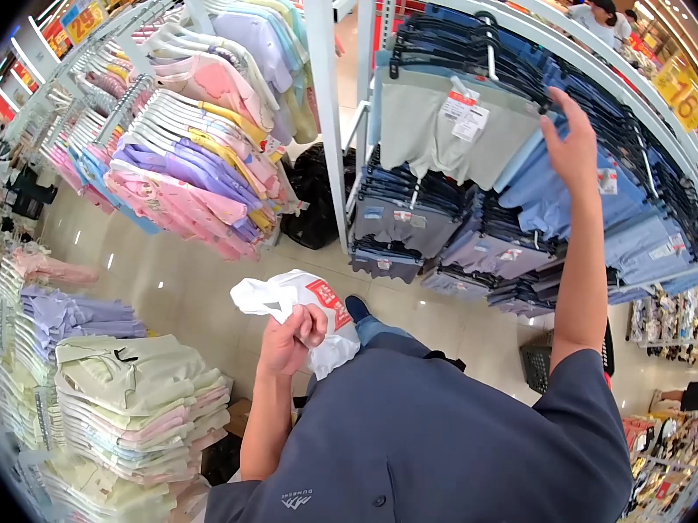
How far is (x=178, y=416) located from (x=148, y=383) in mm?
126

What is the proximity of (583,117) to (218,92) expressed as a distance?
0.729 meters

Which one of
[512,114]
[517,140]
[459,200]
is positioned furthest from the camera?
[459,200]

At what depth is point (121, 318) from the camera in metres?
0.907

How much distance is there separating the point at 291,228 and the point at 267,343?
1.155 meters

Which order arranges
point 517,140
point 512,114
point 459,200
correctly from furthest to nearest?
point 459,200
point 517,140
point 512,114

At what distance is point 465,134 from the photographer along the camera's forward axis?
422 millimetres

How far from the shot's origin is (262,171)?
704mm

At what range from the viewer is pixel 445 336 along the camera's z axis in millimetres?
1353

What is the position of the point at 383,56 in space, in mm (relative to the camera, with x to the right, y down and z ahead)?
(51, -328, 333)

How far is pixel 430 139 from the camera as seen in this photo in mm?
475

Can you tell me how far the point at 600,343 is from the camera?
23.3cm

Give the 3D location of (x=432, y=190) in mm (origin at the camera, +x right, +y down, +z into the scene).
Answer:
(209, -179, 635)

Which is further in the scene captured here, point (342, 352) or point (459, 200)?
point (459, 200)

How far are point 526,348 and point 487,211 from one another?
109.7 cm

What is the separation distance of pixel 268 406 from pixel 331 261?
1.087 m

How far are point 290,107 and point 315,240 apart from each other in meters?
0.742

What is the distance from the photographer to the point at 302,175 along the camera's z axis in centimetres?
145.4

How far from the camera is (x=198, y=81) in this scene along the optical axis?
1.543 ft

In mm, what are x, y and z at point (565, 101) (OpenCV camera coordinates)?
(279, -211, 215)

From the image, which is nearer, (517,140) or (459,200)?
(517,140)

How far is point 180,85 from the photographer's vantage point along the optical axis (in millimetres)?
499
